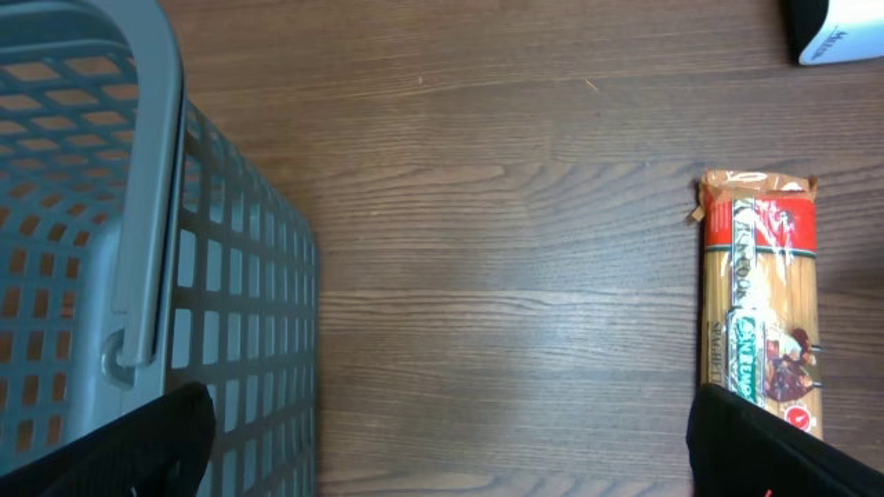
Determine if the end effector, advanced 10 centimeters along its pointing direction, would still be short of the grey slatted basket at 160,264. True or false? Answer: False.
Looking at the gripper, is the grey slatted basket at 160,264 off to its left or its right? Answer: Left.
